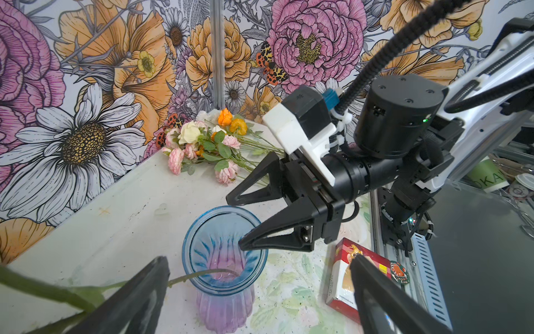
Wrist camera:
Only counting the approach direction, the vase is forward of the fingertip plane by 11.4 cm.
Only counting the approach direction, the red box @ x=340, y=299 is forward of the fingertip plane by 14.2 cm.
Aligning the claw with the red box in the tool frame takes 15.3 cm right and 28.8 cm down.
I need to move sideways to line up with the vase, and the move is 6.4 cm left.
